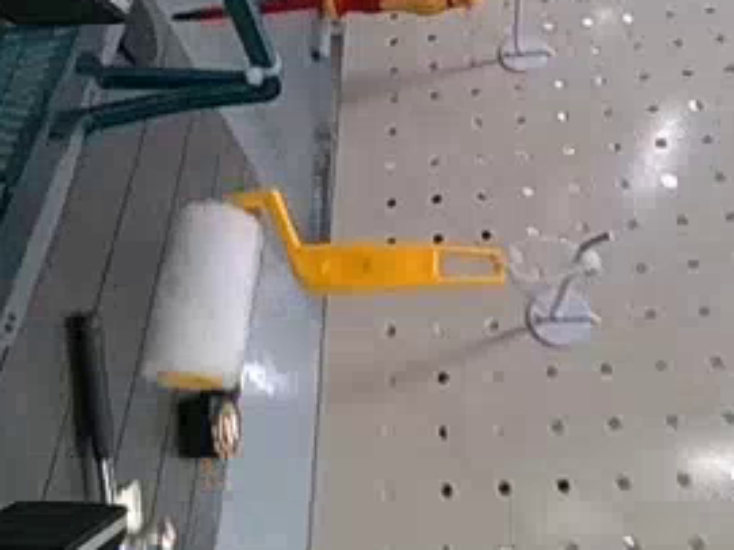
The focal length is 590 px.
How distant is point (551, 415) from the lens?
0.971 feet

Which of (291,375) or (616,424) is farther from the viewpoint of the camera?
(291,375)

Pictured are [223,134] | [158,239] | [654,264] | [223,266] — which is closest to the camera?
[223,266]

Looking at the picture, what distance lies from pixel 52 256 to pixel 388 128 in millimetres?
327

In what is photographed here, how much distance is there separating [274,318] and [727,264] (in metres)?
1.02

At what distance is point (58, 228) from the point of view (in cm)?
54.3

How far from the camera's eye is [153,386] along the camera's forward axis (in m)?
0.67

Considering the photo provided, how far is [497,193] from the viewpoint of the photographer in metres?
0.36

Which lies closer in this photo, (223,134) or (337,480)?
(337,480)

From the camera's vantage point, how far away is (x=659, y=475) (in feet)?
0.90

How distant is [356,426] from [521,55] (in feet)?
0.92

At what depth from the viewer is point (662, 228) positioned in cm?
32.8

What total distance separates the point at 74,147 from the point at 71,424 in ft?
1.02

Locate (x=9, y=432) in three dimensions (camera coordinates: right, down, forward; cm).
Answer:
(-26.9, 12.0, 47.6)

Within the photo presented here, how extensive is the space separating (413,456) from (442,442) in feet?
0.06

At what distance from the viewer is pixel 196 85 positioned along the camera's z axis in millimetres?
329

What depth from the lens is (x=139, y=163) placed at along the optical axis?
671 mm

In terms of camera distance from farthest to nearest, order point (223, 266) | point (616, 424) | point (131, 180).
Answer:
point (131, 180), point (616, 424), point (223, 266)

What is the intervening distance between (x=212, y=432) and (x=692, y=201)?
1.973 feet

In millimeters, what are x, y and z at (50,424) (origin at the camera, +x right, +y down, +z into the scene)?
(-260, 124, 517)

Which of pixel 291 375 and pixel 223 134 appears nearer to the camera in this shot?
pixel 223 134

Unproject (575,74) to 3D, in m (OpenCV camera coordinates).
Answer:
(0.145, -0.140, 0.391)

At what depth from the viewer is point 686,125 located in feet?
1.17
